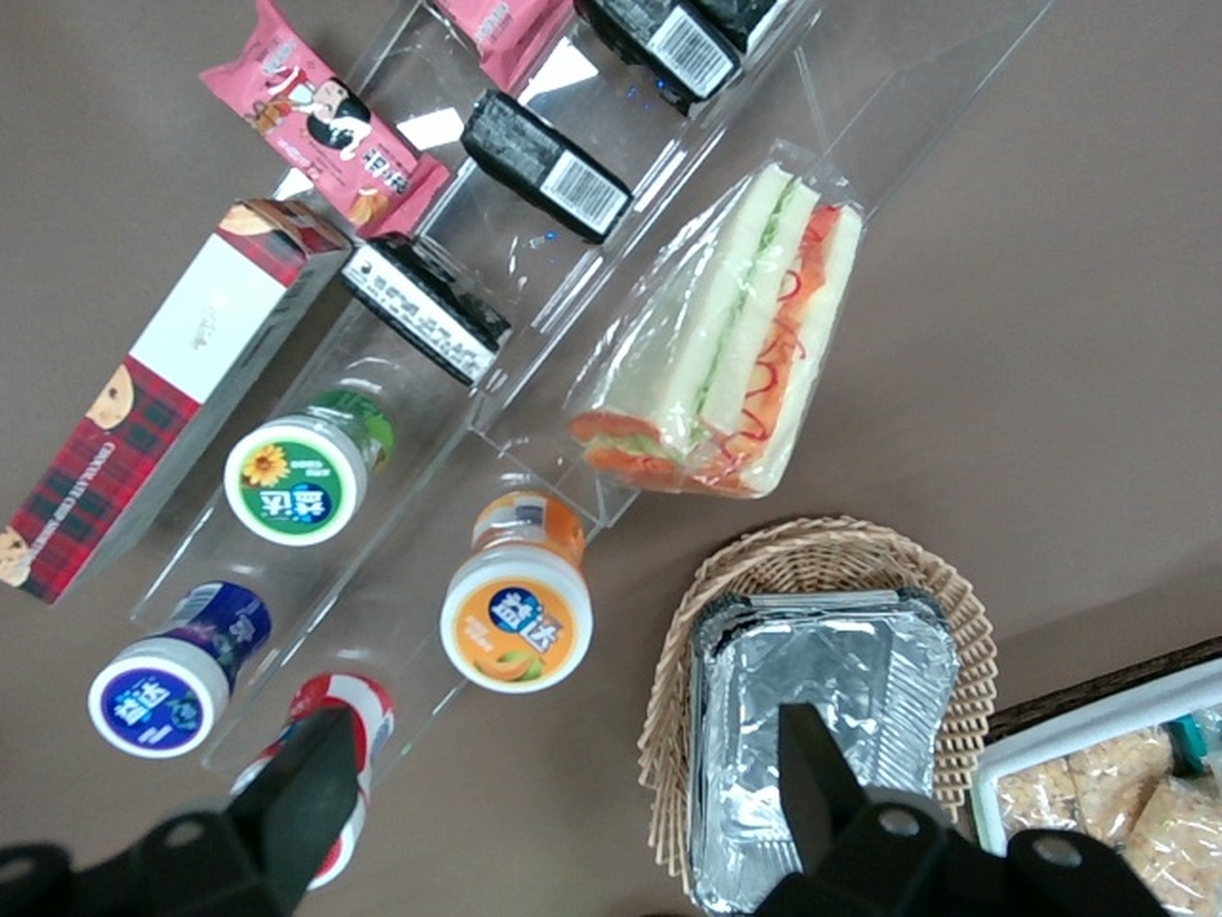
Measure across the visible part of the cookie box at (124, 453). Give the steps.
Physical size ~ 24.6 cm
Edges: (23, 589), (306, 209)
Size in the image = sqrt((306 - 23)**2 + (589 - 209)**2) = 474 px
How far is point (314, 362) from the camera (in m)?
0.44
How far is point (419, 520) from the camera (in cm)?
43.8
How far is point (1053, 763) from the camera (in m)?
0.54
